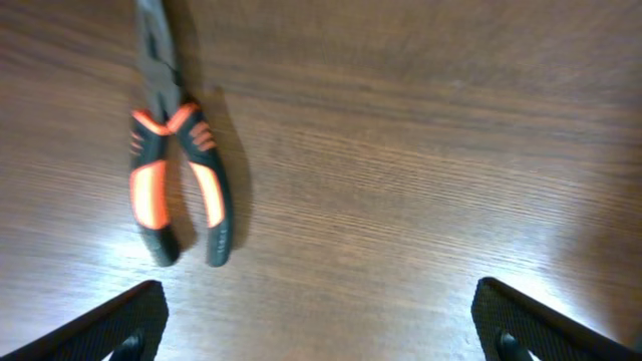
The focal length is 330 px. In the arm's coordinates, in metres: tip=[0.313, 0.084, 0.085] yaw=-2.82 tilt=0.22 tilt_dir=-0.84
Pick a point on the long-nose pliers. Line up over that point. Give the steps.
Long-nose pliers: pixel (173, 116)
Going straight down, the gripper lands at: (335, 200)
Offset right in the image ≈ -0.083 m
Offset up in the image ≈ 0.046 m
Image right, in the arm's axes = (cos(yaw), sin(yaw)) = (cos(-2.82), sin(-2.82)) = (-0.949, -0.316)
Image up, in the arm's axes = (-sin(yaw), cos(yaw)) = (0.316, -0.949)
Move = offset right * image right + offset up * image up = -0.083 * (-0.949, -0.316) + 0.046 * (0.316, -0.949) = (0.093, -0.017) m
New position = tip + move = (0.313, 0.084) + (0.093, -0.017) = (0.406, 0.067) m
Distance to move = sqrt(0.093^2 + (-0.017)^2) = 0.095 m
Lined up already (within 0.02 m)? 0.095 >= 0.02, so no
